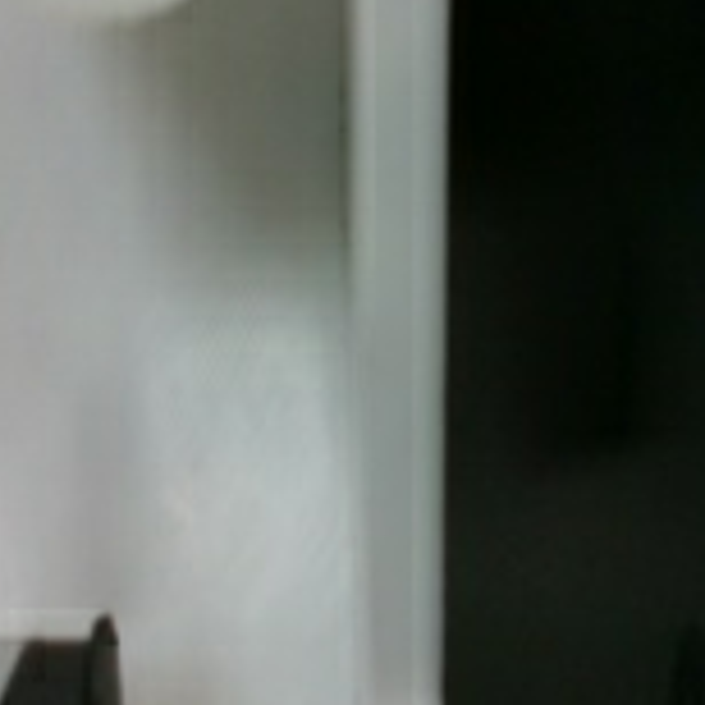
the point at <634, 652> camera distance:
4.4 inches
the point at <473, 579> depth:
4.2 inches
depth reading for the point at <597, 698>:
4.4 inches
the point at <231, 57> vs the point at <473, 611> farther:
the point at <473, 611>
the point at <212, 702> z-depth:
4.1 inches
